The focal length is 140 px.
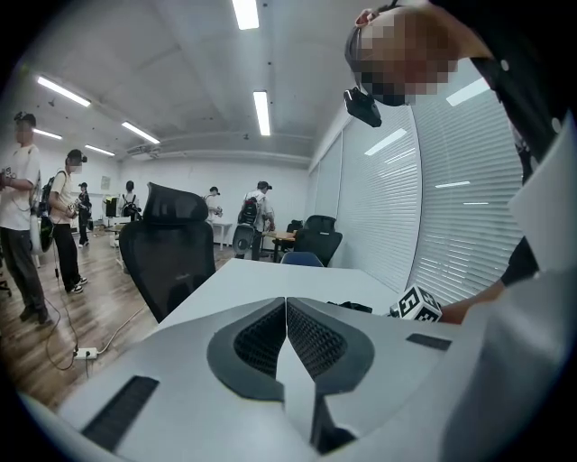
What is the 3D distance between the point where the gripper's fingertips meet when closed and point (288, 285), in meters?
0.609

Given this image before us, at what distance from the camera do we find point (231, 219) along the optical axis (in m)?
3.938

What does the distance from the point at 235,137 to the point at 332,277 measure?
4507 mm

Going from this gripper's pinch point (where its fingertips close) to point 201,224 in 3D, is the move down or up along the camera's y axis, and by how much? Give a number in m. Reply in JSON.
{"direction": "up", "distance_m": 0.085}

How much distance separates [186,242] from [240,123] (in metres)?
4.145

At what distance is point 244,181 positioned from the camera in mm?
3825

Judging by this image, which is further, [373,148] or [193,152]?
[193,152]

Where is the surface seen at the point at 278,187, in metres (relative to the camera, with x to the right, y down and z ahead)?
(-0.194, -1.262, 3.871)

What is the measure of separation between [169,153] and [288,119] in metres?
3.831

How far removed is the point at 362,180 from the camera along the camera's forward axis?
111.0 centimetres

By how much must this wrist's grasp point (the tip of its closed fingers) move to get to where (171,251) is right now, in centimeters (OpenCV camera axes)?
(-47.0, 3.3, 35.1)

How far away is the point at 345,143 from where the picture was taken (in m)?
1.448

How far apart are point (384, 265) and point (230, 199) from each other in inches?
158.19

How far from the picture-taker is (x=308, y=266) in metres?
0.987

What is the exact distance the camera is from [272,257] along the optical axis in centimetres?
369.2

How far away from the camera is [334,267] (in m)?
1.544

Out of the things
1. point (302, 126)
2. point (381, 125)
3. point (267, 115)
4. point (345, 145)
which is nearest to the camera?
point (381, 125)

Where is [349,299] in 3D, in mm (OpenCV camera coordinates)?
(308, 329, 575)

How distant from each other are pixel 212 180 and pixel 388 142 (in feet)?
14.276

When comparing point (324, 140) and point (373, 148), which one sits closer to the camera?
point (373, 148)

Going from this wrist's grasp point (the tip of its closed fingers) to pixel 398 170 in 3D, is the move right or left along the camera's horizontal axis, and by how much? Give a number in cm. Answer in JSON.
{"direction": "right", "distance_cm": 72.3}

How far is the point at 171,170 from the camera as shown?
12.060 ft

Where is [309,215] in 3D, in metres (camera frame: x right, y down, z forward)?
(0.587, -0.358, 3.166)

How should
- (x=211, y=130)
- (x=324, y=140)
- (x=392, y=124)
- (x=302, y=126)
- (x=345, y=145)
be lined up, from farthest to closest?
(x=211, y=130)
(x=302, y=126)
(x=324, y=140)
(x=345, y=145)
(x=392, y=124)

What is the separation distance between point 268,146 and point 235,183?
145.2cm

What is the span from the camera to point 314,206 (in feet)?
9.295

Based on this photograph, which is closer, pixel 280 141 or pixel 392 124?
pixel 392 124
